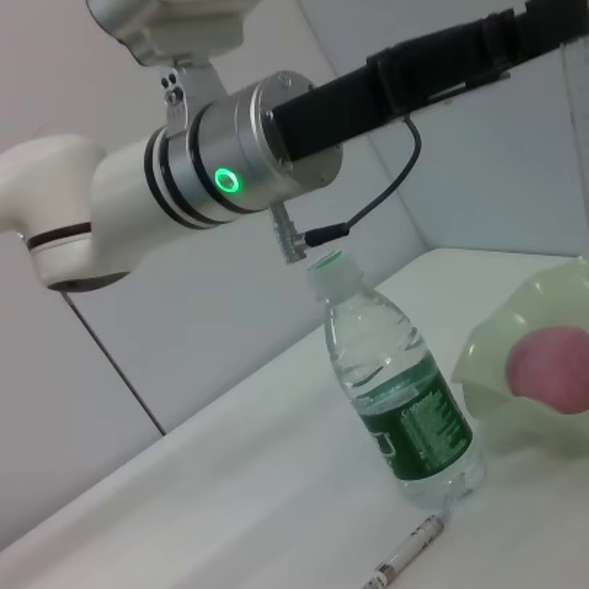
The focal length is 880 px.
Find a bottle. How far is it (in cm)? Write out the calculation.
Pixel: (387, 371)
Edge pixels: (325, 257), (456, 497)
Apparent span = sqrt((456 - 325)^2 + (497 - 257)^2) = 273 px
True span ≈ 17.6 cm
Distance from the camera = focal length * true span / apparent span = 880 * 17.6 / 273 = 56.7 cm
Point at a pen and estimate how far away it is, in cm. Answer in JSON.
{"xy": [412, 546], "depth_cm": 53.7}
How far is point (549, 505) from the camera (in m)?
0.52
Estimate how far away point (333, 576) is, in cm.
56.2
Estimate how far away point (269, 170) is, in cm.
39.6
